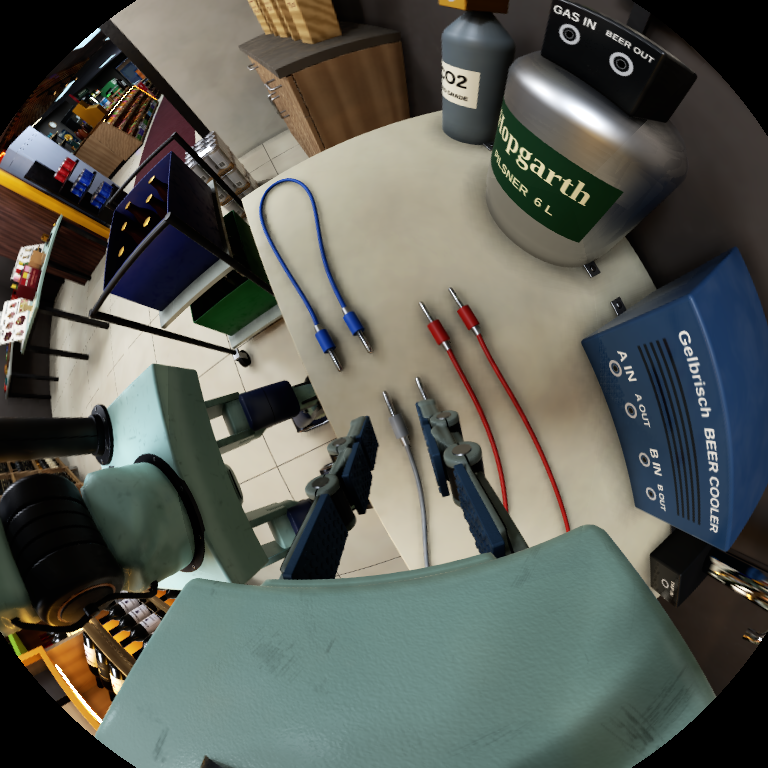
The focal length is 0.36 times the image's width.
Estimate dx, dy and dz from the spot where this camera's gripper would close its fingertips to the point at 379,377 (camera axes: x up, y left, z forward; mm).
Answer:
(41, 13, 155)

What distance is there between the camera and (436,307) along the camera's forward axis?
318 millimetres

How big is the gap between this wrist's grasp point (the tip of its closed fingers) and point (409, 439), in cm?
15.1

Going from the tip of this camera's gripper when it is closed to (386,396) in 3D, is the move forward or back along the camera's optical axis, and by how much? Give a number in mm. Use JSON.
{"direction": "forward", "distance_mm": 142}

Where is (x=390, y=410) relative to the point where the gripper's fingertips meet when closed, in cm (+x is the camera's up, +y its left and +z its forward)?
(0.4, 0.1, 14.0)

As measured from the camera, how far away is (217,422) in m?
1.191

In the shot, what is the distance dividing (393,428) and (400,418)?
0.045ft

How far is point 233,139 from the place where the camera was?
1.161 metres

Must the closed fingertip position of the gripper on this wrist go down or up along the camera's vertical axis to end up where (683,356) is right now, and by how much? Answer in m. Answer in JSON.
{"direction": "up", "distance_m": 0.056}

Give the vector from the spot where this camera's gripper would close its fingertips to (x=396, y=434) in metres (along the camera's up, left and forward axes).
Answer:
(-0.023, -0.006, 0.135)

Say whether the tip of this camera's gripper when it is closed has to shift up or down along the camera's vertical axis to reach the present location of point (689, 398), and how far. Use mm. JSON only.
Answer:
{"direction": "up", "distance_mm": 20}

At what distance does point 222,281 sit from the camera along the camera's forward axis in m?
0.945

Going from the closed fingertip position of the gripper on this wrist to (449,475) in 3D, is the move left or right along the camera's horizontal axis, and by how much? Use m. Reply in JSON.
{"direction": "right", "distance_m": 0.019}

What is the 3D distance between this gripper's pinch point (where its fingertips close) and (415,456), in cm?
15.5

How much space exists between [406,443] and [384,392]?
0.062 m

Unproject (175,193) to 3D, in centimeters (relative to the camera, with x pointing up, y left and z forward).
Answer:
(49.4, 54.1, 44.5)

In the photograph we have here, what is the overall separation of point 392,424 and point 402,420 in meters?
0.012

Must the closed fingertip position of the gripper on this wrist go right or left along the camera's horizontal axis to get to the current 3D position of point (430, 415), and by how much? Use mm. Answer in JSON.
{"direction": "right", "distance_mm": 18}

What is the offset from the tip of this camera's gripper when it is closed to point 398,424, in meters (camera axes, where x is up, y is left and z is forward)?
(-0.011, -0.008, 0.133)

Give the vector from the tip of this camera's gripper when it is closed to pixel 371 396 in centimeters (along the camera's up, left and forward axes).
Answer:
(1.9, 2.2, 15.5)
